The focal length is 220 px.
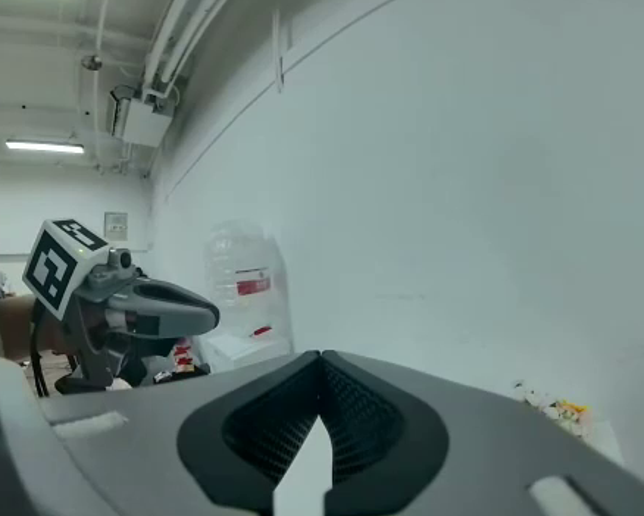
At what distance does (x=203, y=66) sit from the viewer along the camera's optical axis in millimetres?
1693

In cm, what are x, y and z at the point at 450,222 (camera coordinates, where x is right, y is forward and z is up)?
(33.0, 51.5, 8.8)

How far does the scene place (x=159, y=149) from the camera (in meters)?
3.011

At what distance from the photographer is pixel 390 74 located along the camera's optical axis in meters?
0.564

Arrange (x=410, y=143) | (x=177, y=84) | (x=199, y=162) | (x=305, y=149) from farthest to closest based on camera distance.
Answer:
(x=177, y=84) → (x=199, y=162) → (x=305, y=149) → (x=410, y=143)

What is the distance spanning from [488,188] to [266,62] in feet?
4.371

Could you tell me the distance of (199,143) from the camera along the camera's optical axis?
5.496ft

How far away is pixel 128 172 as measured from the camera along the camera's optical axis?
339.7 cm

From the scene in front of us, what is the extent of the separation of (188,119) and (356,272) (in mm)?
2503

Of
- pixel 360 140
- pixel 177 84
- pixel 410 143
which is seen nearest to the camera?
pixel 410 143

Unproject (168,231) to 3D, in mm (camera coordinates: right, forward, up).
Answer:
(-1986, 2534, 322)

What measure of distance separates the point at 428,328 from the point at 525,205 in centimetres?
40.1

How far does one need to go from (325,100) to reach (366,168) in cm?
35.9

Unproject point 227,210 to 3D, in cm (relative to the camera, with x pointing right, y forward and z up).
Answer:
(-59.5, 131.2, 29.1)

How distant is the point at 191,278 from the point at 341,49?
2.040 meters

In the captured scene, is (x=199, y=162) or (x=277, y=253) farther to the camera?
(x=199, y=162)

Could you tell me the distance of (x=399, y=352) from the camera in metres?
0.637

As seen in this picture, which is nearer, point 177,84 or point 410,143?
point 410,143

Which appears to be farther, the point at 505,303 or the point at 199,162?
the point at 199,162

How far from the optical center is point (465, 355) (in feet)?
1.652

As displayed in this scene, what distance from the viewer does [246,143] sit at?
3.724 ft

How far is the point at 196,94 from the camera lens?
1.813 m

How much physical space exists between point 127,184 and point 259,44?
4.152 meters
